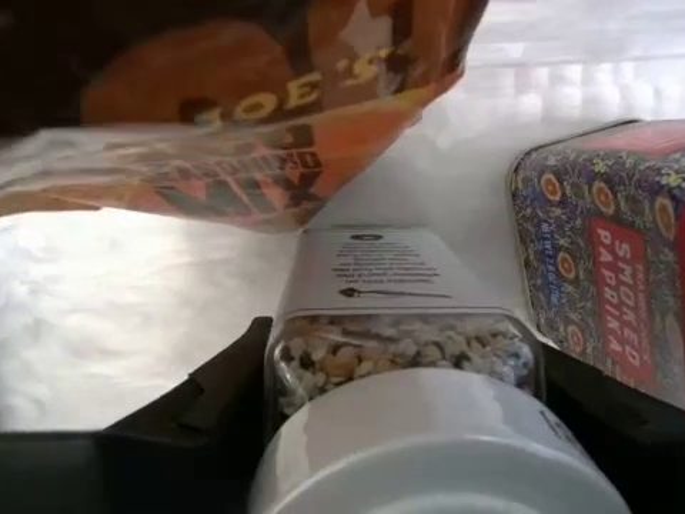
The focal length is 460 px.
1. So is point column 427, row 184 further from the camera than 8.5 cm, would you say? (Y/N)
Y.
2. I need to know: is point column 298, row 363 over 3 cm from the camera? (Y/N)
Y.
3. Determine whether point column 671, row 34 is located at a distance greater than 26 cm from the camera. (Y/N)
N.
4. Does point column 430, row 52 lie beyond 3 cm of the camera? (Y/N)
Y.
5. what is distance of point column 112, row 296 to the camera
15.1 cm.
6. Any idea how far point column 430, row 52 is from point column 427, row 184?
10.1 cm.
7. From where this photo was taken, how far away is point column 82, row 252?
14.7 cm.
